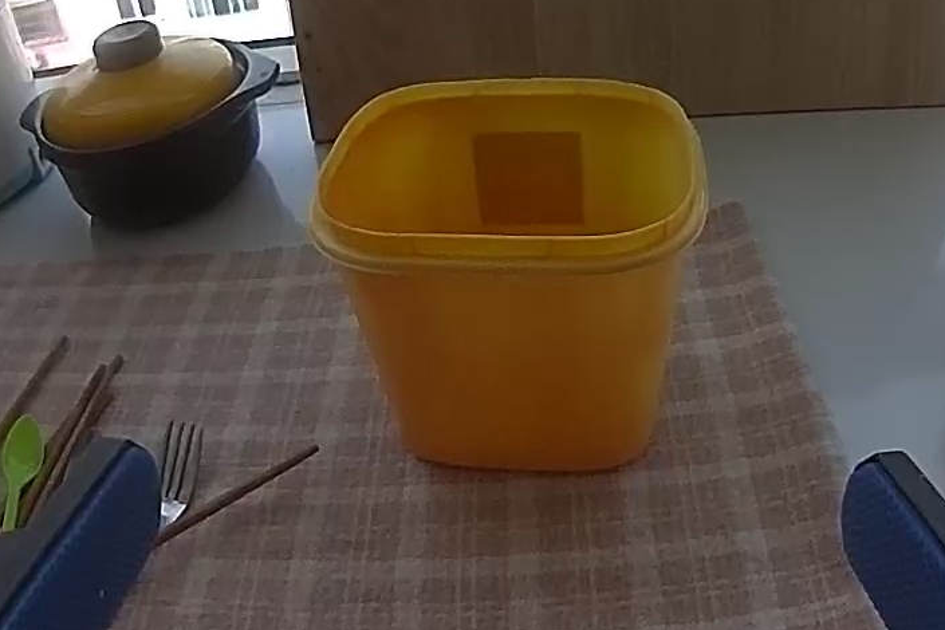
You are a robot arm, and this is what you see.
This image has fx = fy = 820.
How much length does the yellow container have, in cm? Roughly 17.0 cm.
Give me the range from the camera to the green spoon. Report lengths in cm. Roughly 36.1 cm.
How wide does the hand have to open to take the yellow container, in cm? Roughly 11.9 cm.
